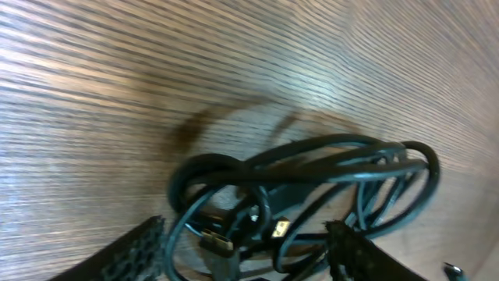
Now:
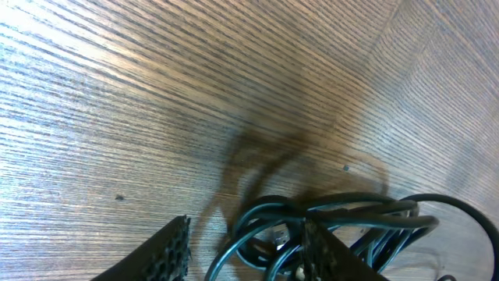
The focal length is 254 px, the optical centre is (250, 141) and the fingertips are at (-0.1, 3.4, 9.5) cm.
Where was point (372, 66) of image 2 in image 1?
[299, 19]
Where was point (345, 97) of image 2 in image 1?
[273, 61]
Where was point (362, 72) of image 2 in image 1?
[288, 27]
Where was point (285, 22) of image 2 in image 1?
out of view
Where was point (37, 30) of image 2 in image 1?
out of view
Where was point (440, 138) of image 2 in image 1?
[399, 95]
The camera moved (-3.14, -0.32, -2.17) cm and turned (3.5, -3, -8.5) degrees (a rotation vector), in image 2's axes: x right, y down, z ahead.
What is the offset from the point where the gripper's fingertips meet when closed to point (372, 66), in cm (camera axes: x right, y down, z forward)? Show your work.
Same point in image 1: (299, 19)
Lens distortion: small
Corrected for the turn = (299, 19) rotated by (-3.5, 3, 8.5) degrees = (328, 45)
Shift in x = 328 − 372 = -44 px
Pixels from centre = 328 − 250 = 78 px
Depth = (focal length × move right − pixels from centre × move ahead) ÷ shift = (254 × (-3.14) − 78 × (-2.17)) ÷ (-44) = (-797.56 − (-169.26)) ÷ (-44) = -628.3 ÷ (-44) = 14.3 cm
Right of the camera = (x − centre x) × depth ÷ focal length = (372 − 250) × 14.3 ÷ 254 = 6.9 cm
Down from the camera = (y − centre y) × depth ÷ focal length = (66 − 141) × 14.3 ÷ 254 = -4.2 cm
Offset = (right, down, depth) − fingertips = (6.9, -4.2, 14.3) − (-0.1, 3.4, 9.5) = (7.0, -7.6, 4.8) cm
Between the fingers? no
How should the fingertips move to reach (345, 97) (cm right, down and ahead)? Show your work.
Same point in image 1: (273, 61)
Lens distortion: small
Corrected for the turn = (273, 61) rotated by (-3.5, 3, 8.5) degrees = (296, 82)
Shift in x = 296 − 345 = -49 px
Pixels from centre = 296 − 250 = 46 px
Depth = (focal length × move right − pixels from centre × move ahead) ÷ shift = (254 × (-3.14) − 46 × (-2.17)) ÷ (-49) = (-797.56 − (-99.82)) ÷ (-49) = -697.74 ÷ (-49) = 14.2 cm
Right of the camera = (x − centre x) × depth ÷ focal length = (345 − 250) × 14.2 ÷ 254 = 5.3 cm
Down from the camera = (y − centre y) × depth ÷ focal length = (97 − 141) × 14.2 ÷ 254 = -2.5 cm
Offset = (right, down, depth) − fingertips = (5.3, -2.5, 14.2) − (-0.1, 3.4, 9.5) = (5.4, -5.9, 4.7) cm
Between the fingers? no
